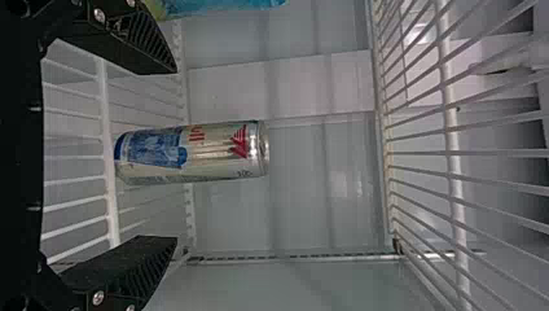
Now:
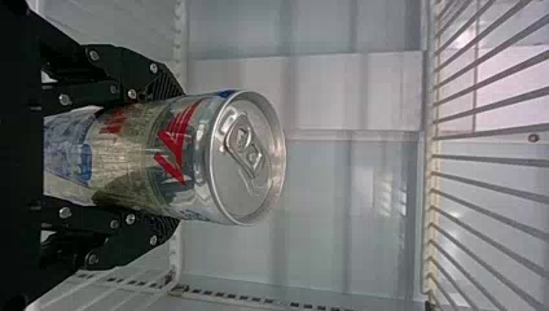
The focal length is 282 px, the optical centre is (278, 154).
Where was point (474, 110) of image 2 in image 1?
[404, 87]
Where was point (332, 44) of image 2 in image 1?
[301, 49]
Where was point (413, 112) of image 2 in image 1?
[368, 96]
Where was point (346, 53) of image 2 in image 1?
[313, 55]
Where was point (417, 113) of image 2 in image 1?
[371, 96]
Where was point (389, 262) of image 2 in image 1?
[363, 217]
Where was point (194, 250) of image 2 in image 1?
[203, 229]
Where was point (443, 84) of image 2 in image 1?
[386, 73]
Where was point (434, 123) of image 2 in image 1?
[384, 103]
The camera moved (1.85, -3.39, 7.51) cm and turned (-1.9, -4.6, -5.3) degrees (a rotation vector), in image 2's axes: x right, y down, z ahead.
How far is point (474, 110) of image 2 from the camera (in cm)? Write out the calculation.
Same point in image 1: (404, 87)
Lens distortion: small
Corrected for the turn = (404, 87) rotated by (1.9, 4.6, 5.3) degrees = (440, 88)
Shift in x = 440 - 474 = -34 px
Pixels from centre = 440 - 278 = 162 px
Depth = (focal length × move right - pixels from centre × move ahead) / shift = (282 × 1.85 - 162 × 7.51) / (-34) = (521.7 - 1216.62) / (-34) = -694.92 / (-34) = 20.4 cm
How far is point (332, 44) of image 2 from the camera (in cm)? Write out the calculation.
Same point in image 1: (301, 49)
Lens distortion: small
Corrected for the turn = (301, 49) rotated by (1.9, 4.6, 5.3) degrees = (335, 41)
Shift in x = 335 - 332 = 3 px, too small to triangulate
Estimated depth ≈ 31.9 cm
